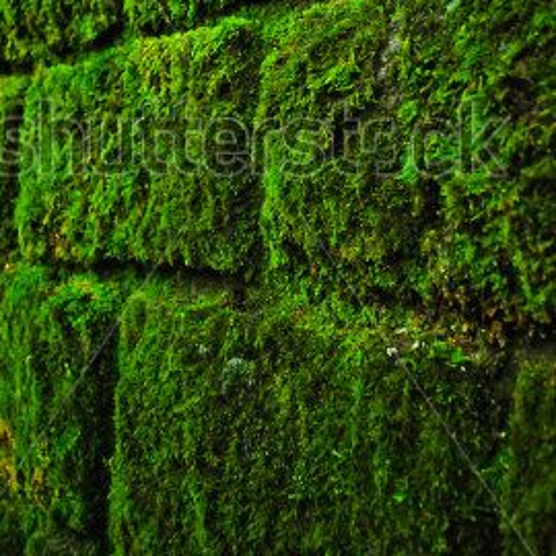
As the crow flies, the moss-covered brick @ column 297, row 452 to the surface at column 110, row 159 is 14 inches.
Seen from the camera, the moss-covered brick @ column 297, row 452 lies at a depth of 38 inches.
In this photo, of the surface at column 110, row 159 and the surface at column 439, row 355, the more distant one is the surface at column 110, row 159.
